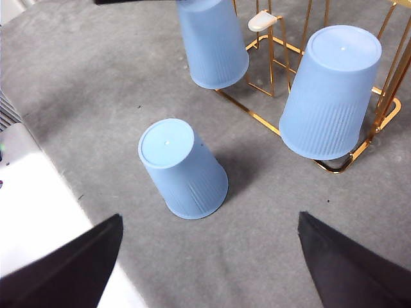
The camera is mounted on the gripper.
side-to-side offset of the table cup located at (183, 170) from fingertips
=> 1.0 inches to the left
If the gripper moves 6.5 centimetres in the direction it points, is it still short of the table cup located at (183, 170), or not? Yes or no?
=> yes
